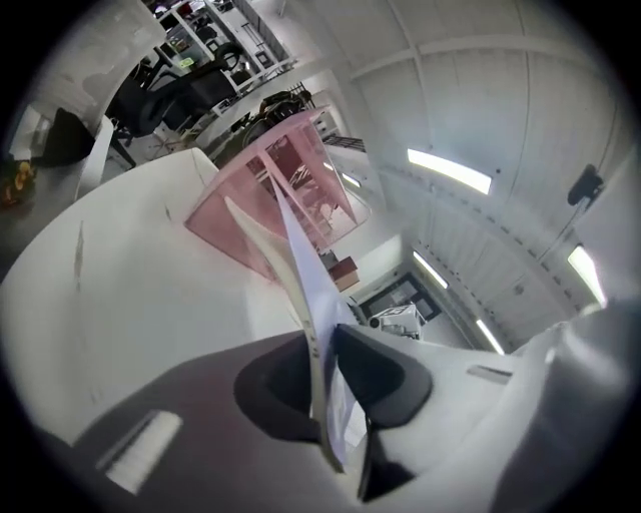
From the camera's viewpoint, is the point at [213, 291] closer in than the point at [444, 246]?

yes

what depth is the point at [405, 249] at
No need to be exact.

4.0 meters

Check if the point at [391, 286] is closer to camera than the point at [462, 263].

no

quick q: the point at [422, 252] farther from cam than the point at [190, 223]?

yes

